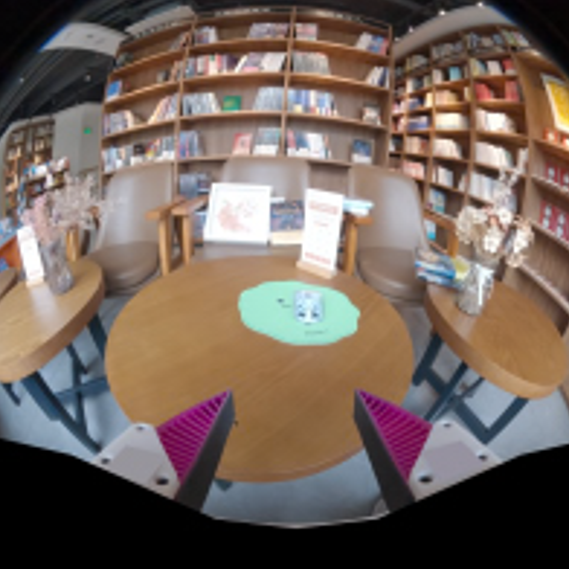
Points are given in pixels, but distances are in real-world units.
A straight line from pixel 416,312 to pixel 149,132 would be 2.7 metres long.
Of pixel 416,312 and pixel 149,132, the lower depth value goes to pixel 416,312.
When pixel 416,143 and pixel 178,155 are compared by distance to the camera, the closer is pixel 178,155.
